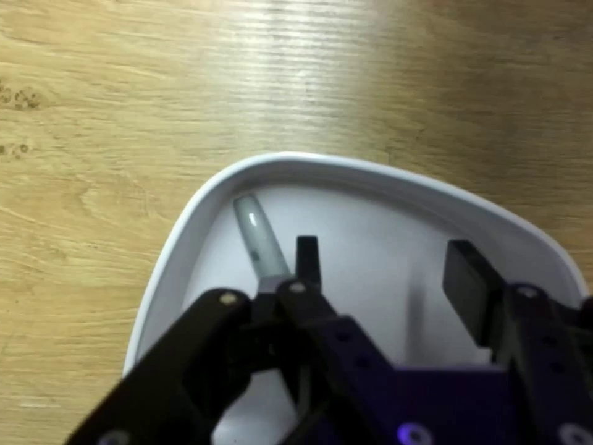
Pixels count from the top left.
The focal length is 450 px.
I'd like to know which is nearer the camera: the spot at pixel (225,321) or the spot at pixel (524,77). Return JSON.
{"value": "spot at pixel (225,321)"}
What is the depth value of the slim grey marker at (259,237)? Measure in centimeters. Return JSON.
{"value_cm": 21.5}
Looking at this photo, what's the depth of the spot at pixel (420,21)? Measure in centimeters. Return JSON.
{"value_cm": 22.9}
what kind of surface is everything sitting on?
it's a light brown surface with a wood grain look.
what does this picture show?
a black robot gripper is over a white container with rounded corners that has a slim grey pen-like object in it, on a wood-grain surface.
